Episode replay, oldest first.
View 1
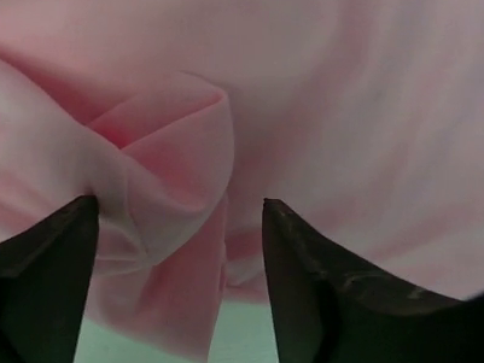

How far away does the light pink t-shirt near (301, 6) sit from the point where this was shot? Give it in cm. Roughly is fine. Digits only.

17

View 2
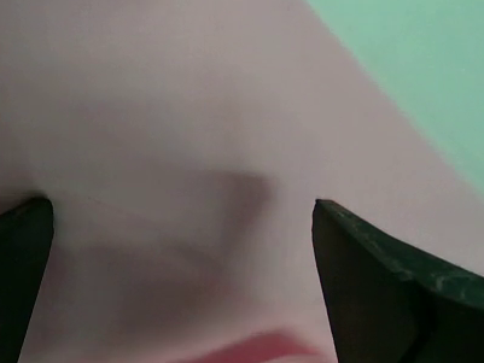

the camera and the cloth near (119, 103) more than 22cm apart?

No

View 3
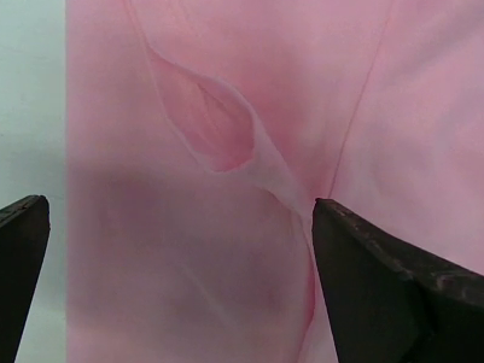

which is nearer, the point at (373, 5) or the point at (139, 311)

point at (373, 5)

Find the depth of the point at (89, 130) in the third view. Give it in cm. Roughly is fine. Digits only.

19

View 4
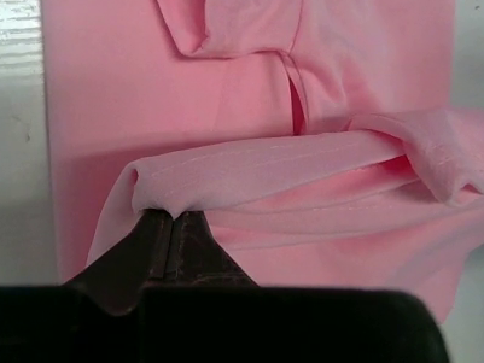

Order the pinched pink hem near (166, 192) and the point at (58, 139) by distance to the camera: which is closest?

pinched pink hem near (166, 192)

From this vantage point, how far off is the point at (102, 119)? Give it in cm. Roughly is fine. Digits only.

19

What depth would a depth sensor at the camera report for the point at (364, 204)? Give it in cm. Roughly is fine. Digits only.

19

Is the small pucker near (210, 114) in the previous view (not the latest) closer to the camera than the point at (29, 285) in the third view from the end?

No

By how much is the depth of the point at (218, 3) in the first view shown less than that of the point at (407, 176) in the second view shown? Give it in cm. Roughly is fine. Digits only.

5

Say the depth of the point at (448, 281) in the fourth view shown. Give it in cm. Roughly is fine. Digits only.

31

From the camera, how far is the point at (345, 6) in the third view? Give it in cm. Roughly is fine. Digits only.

18

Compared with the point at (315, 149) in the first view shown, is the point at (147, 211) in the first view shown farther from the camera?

No

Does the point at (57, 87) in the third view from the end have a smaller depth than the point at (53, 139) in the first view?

Yes

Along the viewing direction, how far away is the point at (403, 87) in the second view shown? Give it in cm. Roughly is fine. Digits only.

20

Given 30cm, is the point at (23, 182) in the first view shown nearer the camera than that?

Yes

